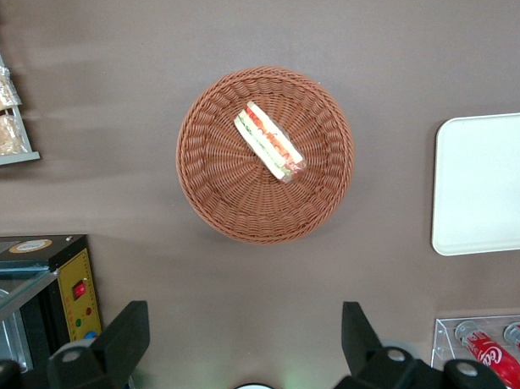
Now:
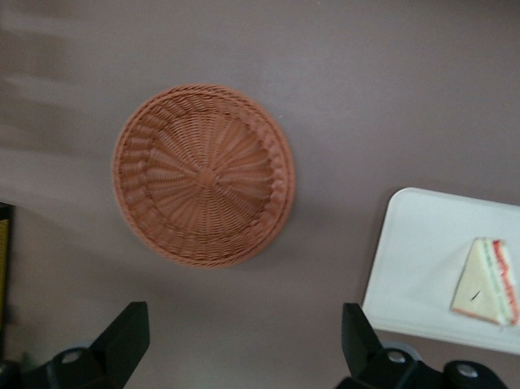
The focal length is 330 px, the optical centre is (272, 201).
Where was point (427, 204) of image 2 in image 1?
[471, 129]
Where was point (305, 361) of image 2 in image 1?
[389, 304]
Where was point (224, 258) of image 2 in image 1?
[302, 227]
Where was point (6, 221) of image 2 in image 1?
[85, 250]
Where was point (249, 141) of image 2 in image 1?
[296, 113]
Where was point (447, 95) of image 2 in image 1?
[470, 21]
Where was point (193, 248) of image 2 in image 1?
[268, 227]
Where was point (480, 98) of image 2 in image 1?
[502, 15]
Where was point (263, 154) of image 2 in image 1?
[312, 122]
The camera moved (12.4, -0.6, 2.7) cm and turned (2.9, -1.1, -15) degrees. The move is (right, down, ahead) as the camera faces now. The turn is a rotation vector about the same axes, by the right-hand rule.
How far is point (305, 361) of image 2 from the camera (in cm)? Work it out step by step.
Same point in image 1: (389, 304)
Lens distortion: small
Without the rotation = (389, 304) rotated by (-2.9, 1.1, 15) degrees = (365, 352)
Parallax in x = 365 - 305 = 60 px
Pixels from centre = 365 - 272 = 93 px
Depth = (focal length · move right - pixels from centre · move ahead) / parallax = (330 · 12.4 - 93 · 2.7) / 60 = (4092 - 251.1) / 60 = 3840.9 / 60 = 64.0 cm
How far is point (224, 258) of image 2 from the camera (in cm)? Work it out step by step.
Same point in image 1: (302, 227)
Lens distortion: small
Without the rotation = (302, 227) rotated by (-2.9, 1.1, 15) degrees = (299, 252)
Parallax in x = 299 - 224 = 75 px
Pixels from centre = 299 - 272 = 27 px
Depth = (focal length · move right - pixels from centre · move ahead) / parallax = (330 · 12.4 - 27 · 2.7) / 75 = (4092 - 72.9) / 75 = 4019.1 / 75 = 53.6 cm
